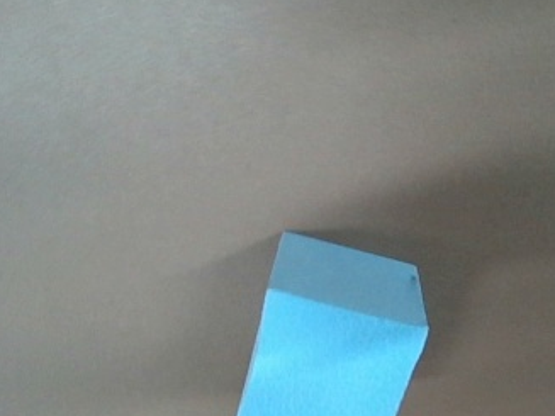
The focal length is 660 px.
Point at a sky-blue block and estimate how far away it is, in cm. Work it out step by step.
Pixel: (341, 338)
Endpoints: (258, 330), (413, 368)
Size in the image = sqrt((413 - 258)^2 + (368 - 330)^2) = 160 px
Real size: about 5.6 cm
Distance = focal length * real size / size in the image = 660 * 5.6 / 160 = 23.1 cm
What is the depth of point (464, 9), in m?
0.244
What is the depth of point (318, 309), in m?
0.226
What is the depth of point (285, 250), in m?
0.257
